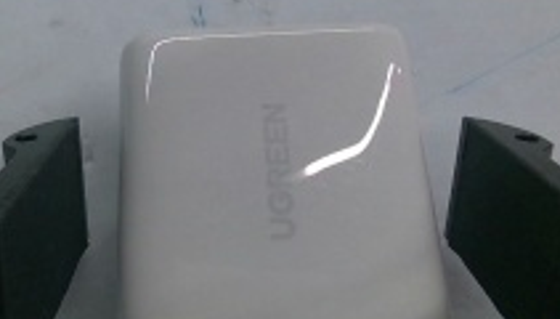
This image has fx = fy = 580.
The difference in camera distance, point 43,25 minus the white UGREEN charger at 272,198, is 3.4cm.
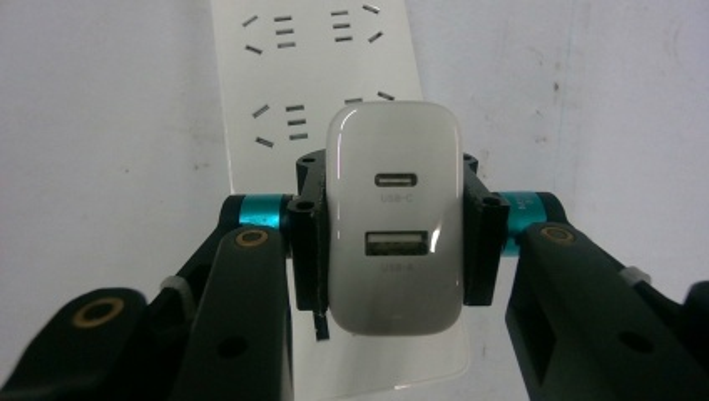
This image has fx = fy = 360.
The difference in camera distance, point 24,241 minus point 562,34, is -3.5cm.
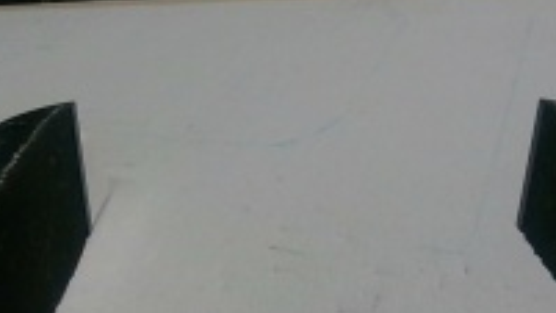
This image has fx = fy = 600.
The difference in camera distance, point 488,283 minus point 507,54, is -13.1cm.
